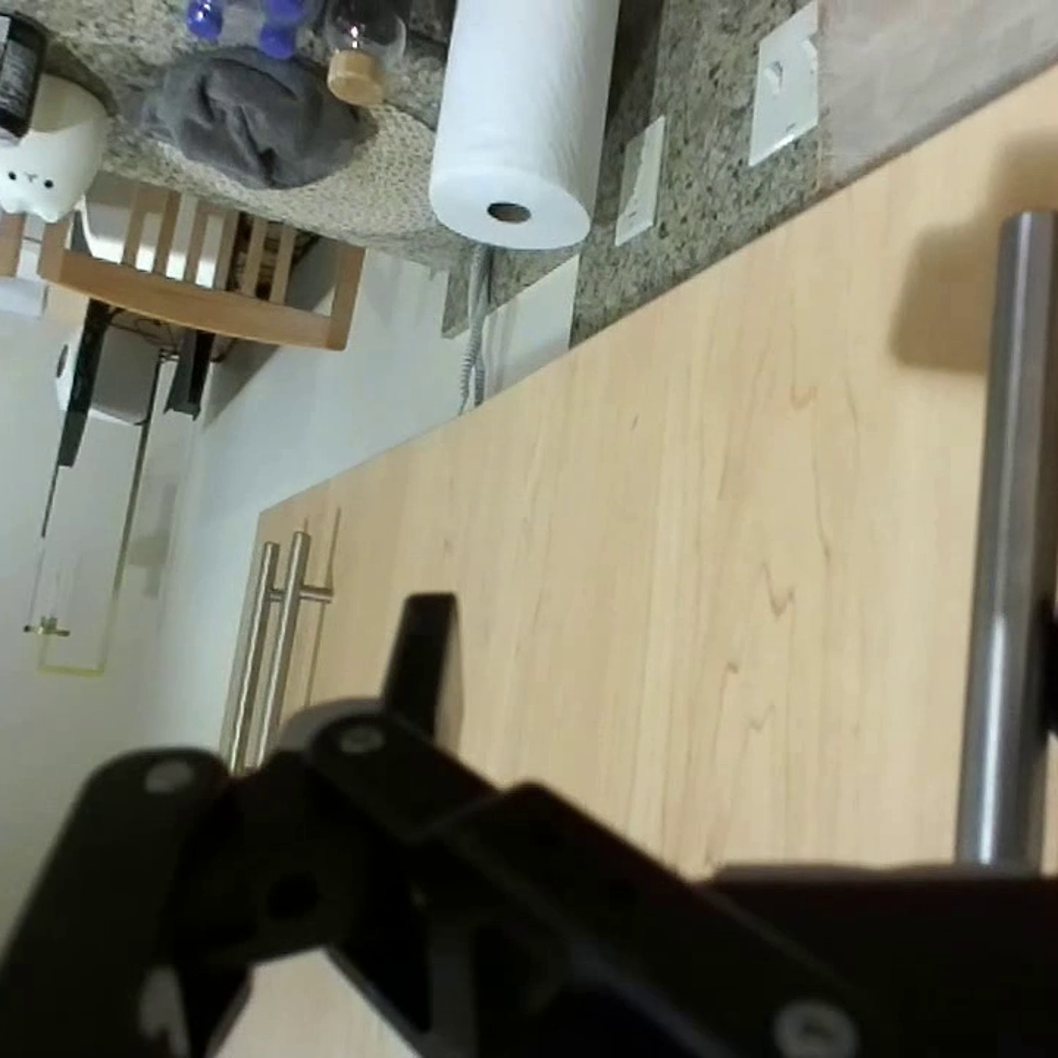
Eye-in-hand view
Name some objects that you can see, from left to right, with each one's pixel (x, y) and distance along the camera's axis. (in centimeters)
wooden chair: [225, 271], 176.3 cm
gray cloth: [265, 122], 111.0 cm
wooden cabinet door: [310, 513], 82.8 cm
white paper towel roll: [520, 128], 94.3 cm
white outlet plate: [644, 155], 109.9 cm
white outlet plate: [785, 109], 87.0 cm

